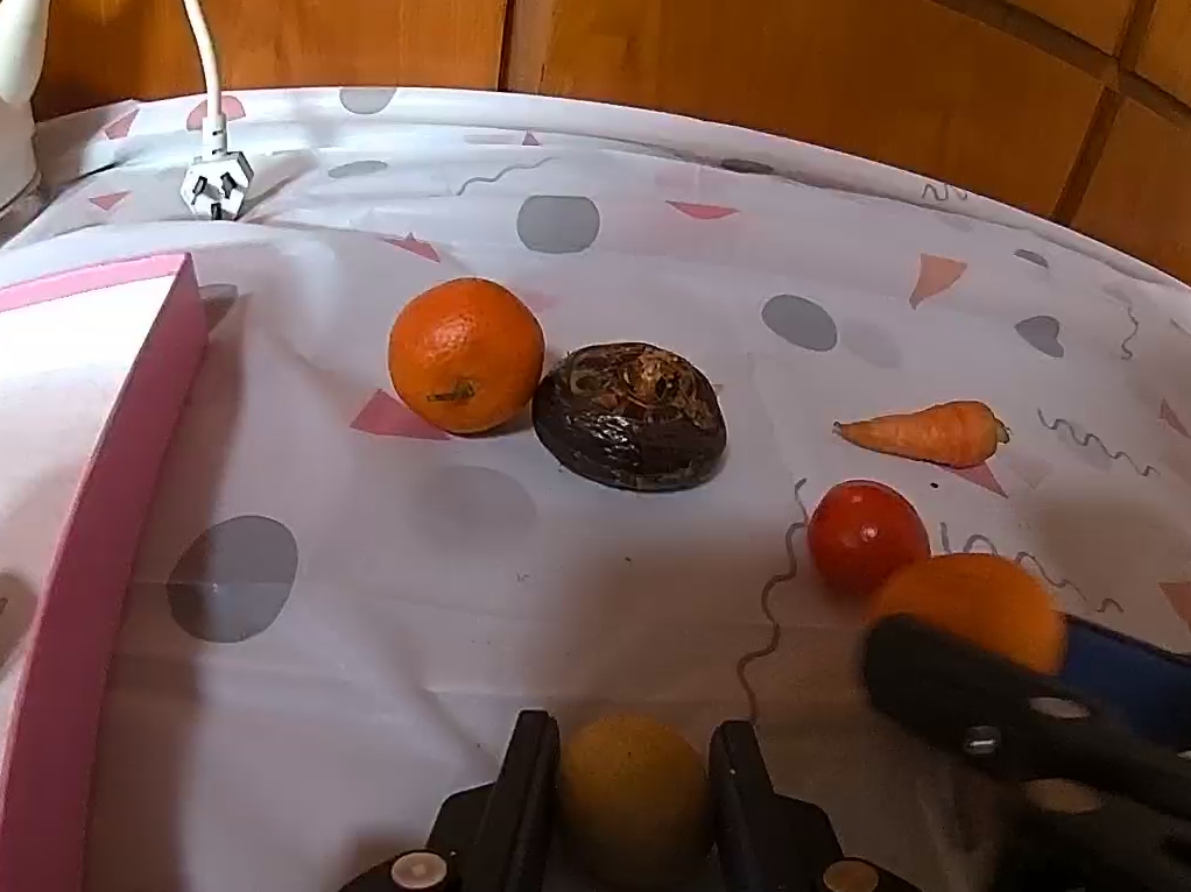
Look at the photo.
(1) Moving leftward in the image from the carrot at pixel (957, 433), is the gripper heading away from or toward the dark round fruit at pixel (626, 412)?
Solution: Toward.
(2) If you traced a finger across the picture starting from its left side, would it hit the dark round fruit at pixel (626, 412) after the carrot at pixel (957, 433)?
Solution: No.
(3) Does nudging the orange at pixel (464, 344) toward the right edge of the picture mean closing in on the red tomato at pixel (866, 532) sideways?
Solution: Yes.
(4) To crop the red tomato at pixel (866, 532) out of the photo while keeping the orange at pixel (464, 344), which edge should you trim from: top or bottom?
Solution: Bottom.
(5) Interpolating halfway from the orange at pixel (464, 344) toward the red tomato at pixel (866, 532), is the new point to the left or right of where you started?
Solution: Right.
